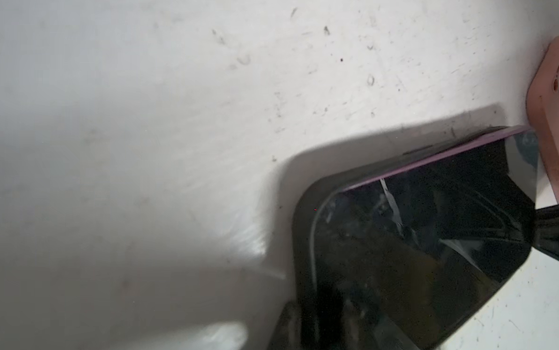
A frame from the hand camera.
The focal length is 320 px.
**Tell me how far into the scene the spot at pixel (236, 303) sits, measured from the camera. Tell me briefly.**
0.093 m, roughly.

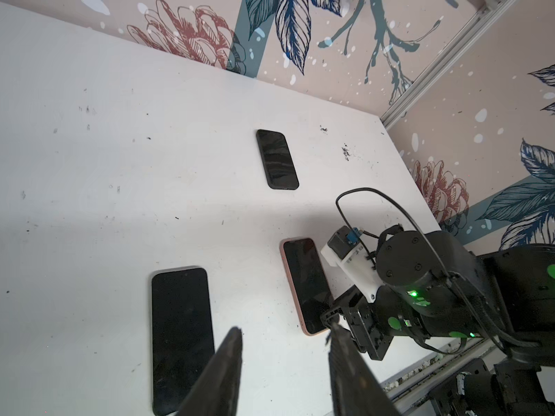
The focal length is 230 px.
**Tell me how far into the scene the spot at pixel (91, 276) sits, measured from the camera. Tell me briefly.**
0.294 m, roughly.

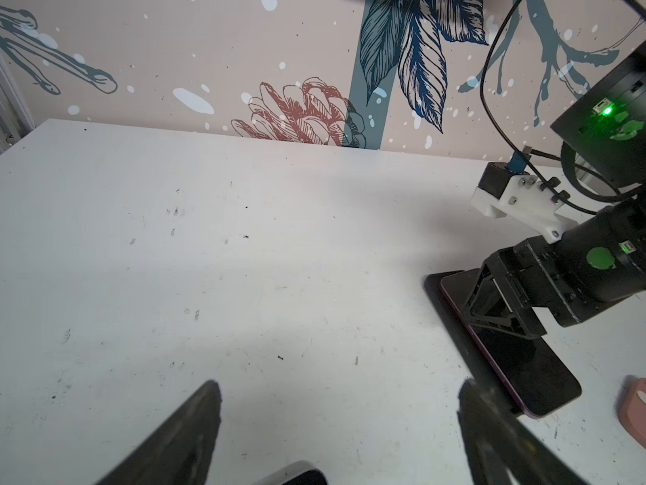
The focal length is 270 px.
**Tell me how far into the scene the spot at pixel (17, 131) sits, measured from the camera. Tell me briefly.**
0.458 m, roughly.

